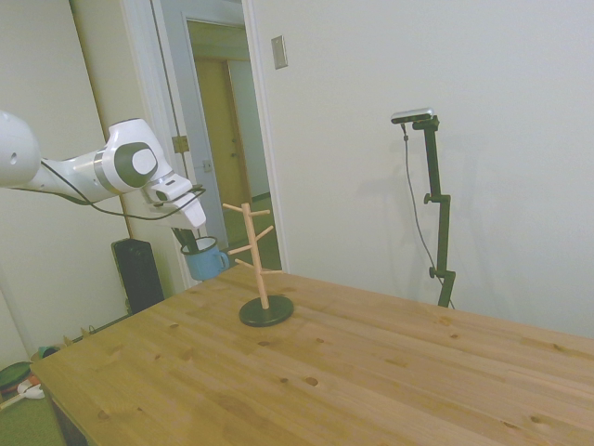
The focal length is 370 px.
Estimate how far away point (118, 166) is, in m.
0.677
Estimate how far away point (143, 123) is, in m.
0.771
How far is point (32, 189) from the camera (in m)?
0.630
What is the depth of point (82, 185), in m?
0.704
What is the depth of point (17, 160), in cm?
48.8
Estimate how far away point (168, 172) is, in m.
0.813
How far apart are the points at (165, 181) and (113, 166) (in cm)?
13.4
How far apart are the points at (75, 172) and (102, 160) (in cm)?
6.8
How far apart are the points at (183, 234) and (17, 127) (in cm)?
42.1
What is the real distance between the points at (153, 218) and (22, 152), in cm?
42.4
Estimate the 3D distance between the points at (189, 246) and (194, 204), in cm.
13.9
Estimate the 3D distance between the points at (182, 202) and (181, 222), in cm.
6.3
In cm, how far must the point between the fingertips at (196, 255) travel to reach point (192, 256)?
1.3
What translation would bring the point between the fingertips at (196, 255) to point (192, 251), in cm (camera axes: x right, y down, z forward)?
-0.4, -1.1, -1.9
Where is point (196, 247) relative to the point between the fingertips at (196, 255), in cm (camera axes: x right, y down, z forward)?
0.4, -1.9, -1.3
